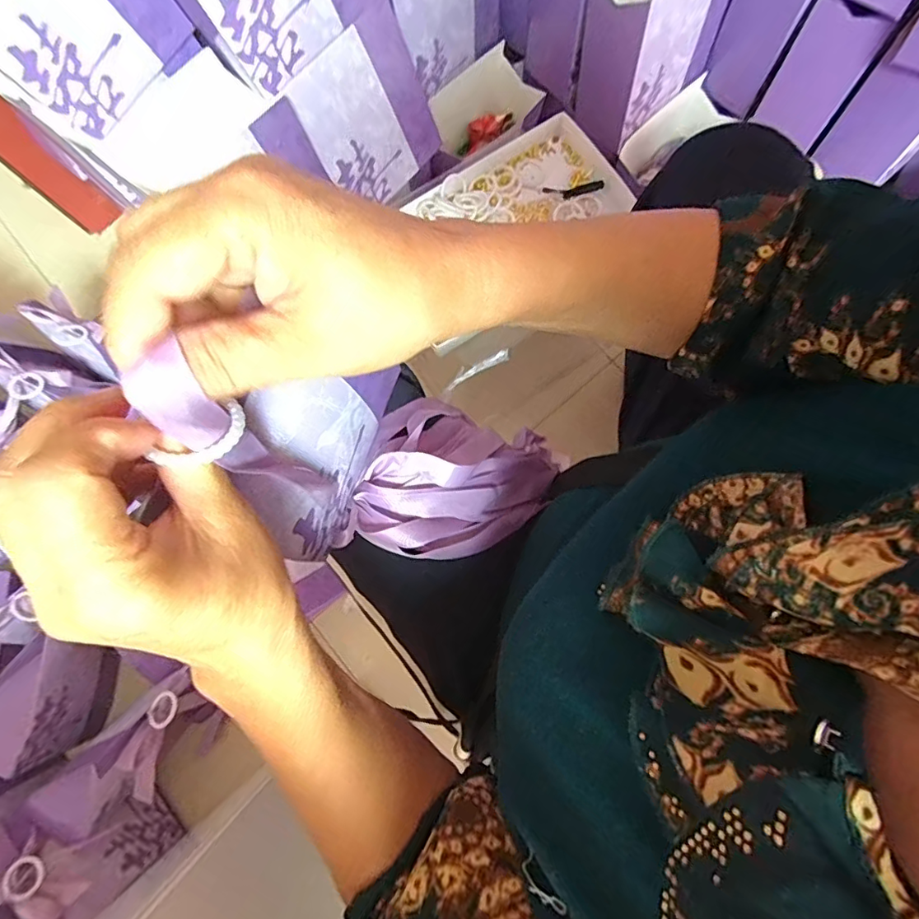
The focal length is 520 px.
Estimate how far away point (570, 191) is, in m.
0.553
